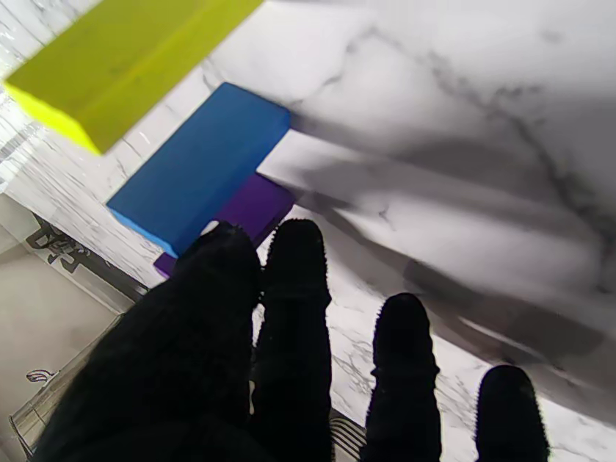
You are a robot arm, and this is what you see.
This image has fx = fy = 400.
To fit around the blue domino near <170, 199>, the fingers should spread 2.1 cm.
